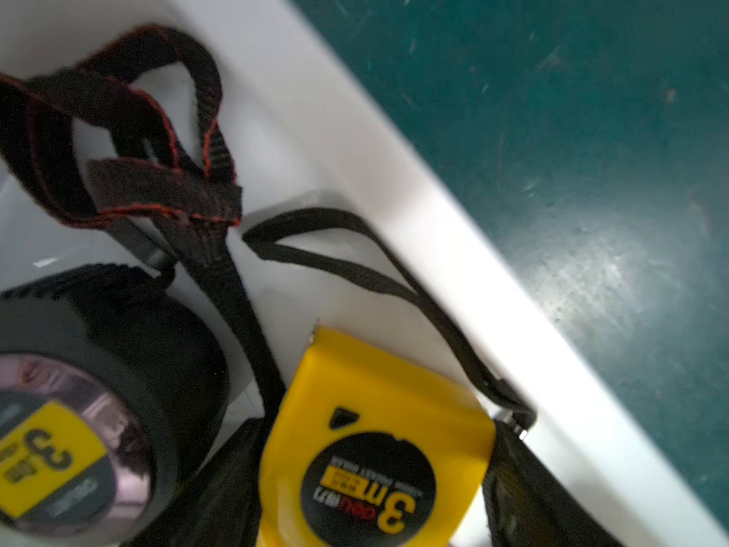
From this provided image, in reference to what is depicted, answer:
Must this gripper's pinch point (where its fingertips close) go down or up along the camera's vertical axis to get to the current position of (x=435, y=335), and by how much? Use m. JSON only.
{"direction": "up", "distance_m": 0.031}

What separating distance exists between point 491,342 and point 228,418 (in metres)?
0.09

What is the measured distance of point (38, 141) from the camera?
81 millimetres

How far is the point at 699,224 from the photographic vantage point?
0.266 ft

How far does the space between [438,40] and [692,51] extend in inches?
2.44

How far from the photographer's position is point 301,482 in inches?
3.12

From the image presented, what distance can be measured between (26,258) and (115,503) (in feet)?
0.23

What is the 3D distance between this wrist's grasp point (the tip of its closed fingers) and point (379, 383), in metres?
0.03

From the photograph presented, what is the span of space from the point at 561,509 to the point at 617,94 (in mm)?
91

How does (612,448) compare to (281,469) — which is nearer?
(281,469)

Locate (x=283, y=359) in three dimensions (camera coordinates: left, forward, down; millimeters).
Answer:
(25, 98, 25)

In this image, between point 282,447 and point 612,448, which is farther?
point 612,448

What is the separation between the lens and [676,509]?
0.11m

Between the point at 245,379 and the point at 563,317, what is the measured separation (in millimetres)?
100

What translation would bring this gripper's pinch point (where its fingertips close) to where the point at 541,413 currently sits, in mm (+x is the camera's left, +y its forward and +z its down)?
(-54, 2, -6)

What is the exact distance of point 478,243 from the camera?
0.09 metres

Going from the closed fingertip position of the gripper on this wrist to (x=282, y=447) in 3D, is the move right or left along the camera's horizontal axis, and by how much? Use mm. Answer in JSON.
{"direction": "left", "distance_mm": 24}

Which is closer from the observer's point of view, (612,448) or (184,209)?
(184,209)

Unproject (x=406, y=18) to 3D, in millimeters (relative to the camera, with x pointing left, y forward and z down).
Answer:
(-10, 71, -57)

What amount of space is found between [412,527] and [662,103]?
0.12 metres

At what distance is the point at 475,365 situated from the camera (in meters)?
0.09

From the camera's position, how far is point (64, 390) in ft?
0.21

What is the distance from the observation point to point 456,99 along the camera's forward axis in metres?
0.08

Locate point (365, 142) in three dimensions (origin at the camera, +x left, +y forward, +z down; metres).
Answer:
(0.000, 0.079, -0.032)

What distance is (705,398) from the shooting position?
96mm
